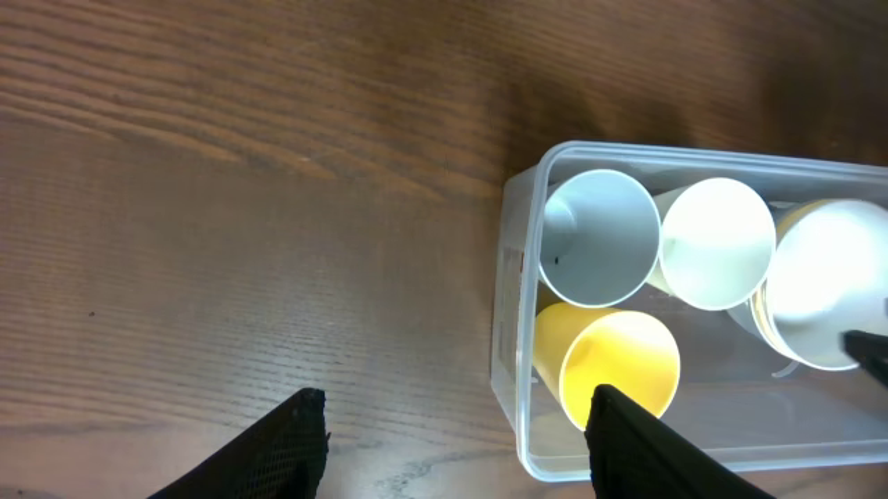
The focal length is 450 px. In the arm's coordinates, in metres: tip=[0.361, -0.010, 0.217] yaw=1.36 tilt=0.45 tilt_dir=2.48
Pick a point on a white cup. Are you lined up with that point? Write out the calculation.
White cup: pixel (600, 244)
Going straight down, the gripper lands at: (380, 278)
Gap right in the picture ≈ 0.143 m
Gap up in the picture ≈ 0.025 m
Picture right, in the arm's axes = (cos(yaw), sin(yaw)) = (cos(1.36), sin(1.36)) = (0.209, 0.978)
Picture up, in the arm's axes = (-sin(yaw), cos(yaw)) = (-0.978, 0.209)
Move = gap right * picture right + gap up * picture up = 0.143 * (0.209, 0.978) + 0.025 * (-0.978, 0.209) = (0.005, 0.145) m
New position = tip + move = (0.361, -0.010) + (0.005, 0.145) = (0.366, 0.135) m
Distance to move = sqrt(0.005^2 + 0.145^2) = 0.145 m
Lined up (within 0.02 m)? 0.145 >= 0.02, so no
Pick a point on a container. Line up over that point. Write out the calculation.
Container: pixel (772, 420)
Going straight down, the gripper lands at: (380, 278)
Gap right in the picture ≈ 0.341 m
Gap up in the picture ≈ -0.133 m
Picture right, in the arm's axes = (cos(yaw), sin(yaw)) = (cos(1.36), sin(1.36)) = (0.209, 0.978)
Picture up, in the arm's axes = (-sin(yaw), cos(yaw)) = (-0.978, 0.209)
Move = gap right * picture right + gap up * picture up = 0.341 * (0.209, 0.978) + (-0.133) * (-0.978, 0.209) = (0.201, 0.306) m
New position = tip + move = (0.361, -0.010) + (0.201, 0.306) = (0.562, 0.296) m
Distance to move = sqrt(0.201^2 + 0.306^2) = 0.366 m
Already lined up (within 0.02 m)? 0.366 >= 0.02, so no
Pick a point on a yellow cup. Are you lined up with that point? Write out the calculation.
Yellow cup: pixel (600, 345)
Going straight down, the gripper lands at: (380, 278)
Gap right in the picture ≈ 0.149 m
Gap up in the picture ≈ -0.045 m
Picture right, in the arm's axes = (cos(yaw), sin(yaw)) = (cos(1.36), sin(1.36)) = (0.209, 0.978)
Picture up, in the arm's axes = (-sin(yaw), cos(yaw)) = (-0.978, 0.209)
Move = gap right * picture right + gap up * picture up = 0.149 * (0.209, 0.978) + (-0.045) * (-0.978, 0.209) = (0.075, 0.136) m
New position = tip + move = (0.361, -0.010) + (0.075, 0.136) = (0.436, 0.126) m
Distance to move = sqrt(0.075^2 + 0.136^2) = 0.155 m
Lined up (within 0.02 m)? 0.155 >= 0.02, so no
